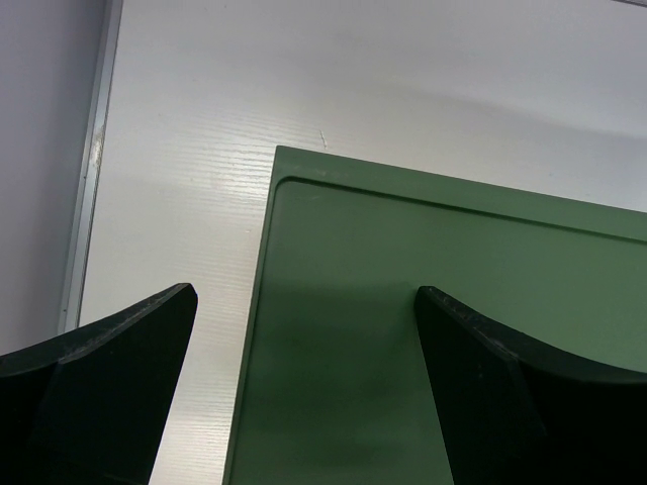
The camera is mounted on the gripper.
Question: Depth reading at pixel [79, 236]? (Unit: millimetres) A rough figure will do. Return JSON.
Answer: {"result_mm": 356}

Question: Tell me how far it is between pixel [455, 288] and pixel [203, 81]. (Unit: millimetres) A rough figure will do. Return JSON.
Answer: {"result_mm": 310}

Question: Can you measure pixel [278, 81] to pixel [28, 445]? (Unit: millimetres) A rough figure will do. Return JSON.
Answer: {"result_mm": 355}

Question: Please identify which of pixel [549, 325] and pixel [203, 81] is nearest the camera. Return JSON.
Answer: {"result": "pixel [549, 325]"}

